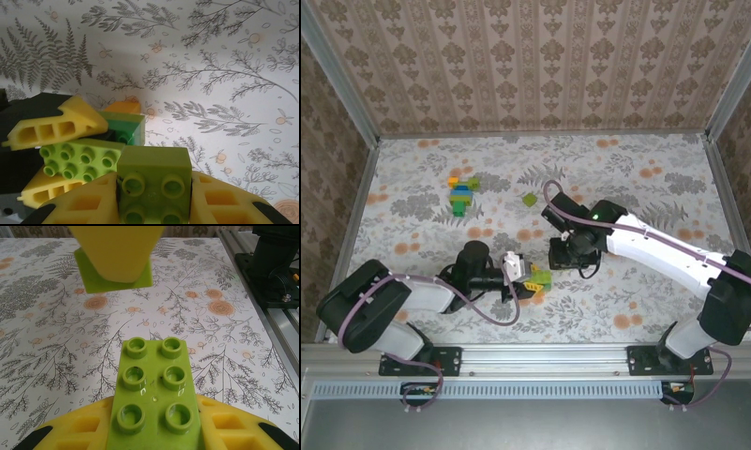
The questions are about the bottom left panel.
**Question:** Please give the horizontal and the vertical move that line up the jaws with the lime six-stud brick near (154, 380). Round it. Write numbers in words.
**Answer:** zero inches to the left, one inch up

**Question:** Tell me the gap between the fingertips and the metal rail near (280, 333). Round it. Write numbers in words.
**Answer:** nine inches

